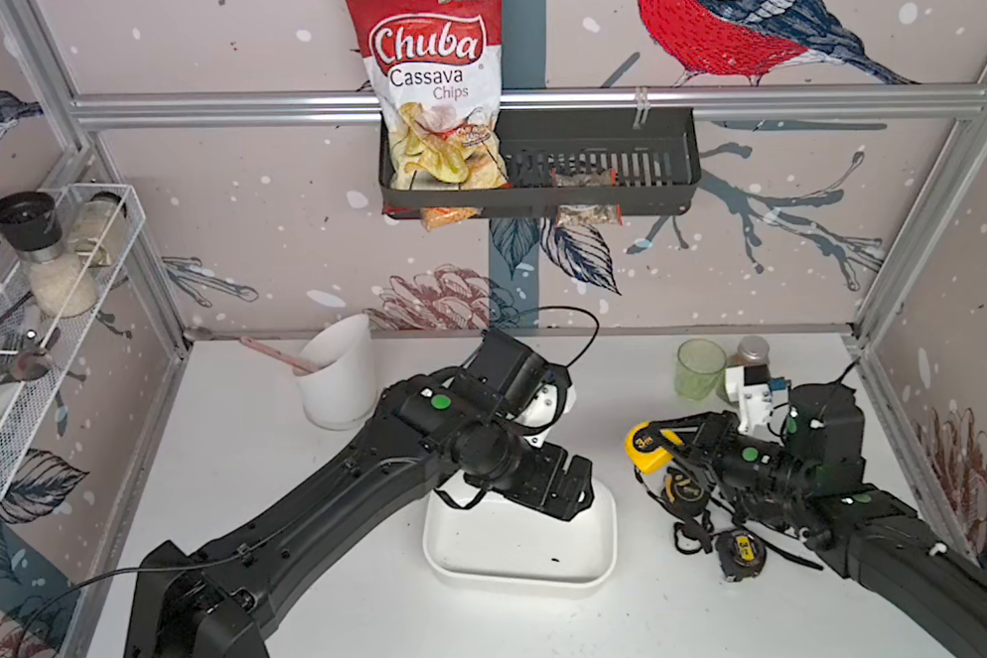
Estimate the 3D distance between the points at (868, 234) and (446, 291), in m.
0.70
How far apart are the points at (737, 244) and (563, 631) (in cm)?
68.6
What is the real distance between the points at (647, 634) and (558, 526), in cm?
18.1
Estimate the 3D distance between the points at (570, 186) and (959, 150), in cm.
55.4
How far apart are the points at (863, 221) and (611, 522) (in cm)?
66.3
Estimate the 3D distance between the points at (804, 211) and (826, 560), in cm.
67.6
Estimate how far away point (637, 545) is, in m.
0.98
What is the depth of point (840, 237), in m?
1.18
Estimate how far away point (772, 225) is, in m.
1.16
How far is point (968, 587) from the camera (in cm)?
52.4
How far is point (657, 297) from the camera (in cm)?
124.4
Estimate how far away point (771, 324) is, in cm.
127.9
